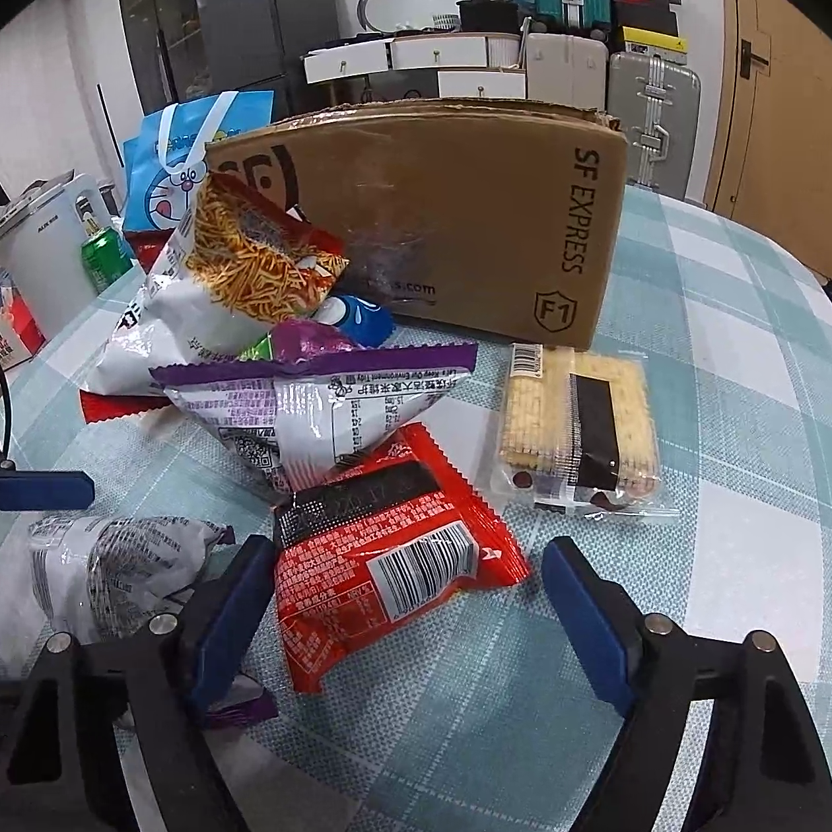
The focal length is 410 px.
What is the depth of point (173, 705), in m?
0.048
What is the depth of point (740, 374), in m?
0.188
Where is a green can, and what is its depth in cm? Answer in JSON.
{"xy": [106, 260], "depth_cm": 45.8}
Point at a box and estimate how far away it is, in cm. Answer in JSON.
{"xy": [481, 212], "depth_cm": 15.1}
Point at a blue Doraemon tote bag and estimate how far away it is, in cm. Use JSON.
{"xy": [165, 170], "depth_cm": 45.8}
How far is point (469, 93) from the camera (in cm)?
141.6
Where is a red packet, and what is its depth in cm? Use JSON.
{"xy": [378, 546], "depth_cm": 10.8}
